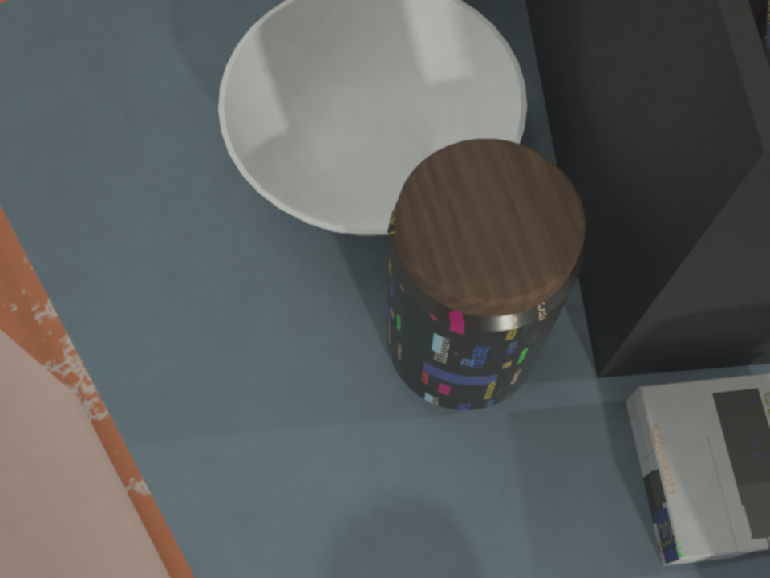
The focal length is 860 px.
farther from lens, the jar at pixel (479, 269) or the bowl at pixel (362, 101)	the bowl
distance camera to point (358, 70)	52.8cm
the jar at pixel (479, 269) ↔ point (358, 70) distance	24.2cm
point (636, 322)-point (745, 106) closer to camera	point (745, 106)
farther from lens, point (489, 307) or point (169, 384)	point (169, 384)
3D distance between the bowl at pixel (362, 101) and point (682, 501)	28.8cm
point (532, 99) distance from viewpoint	52.8cm
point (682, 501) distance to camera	40.4cm
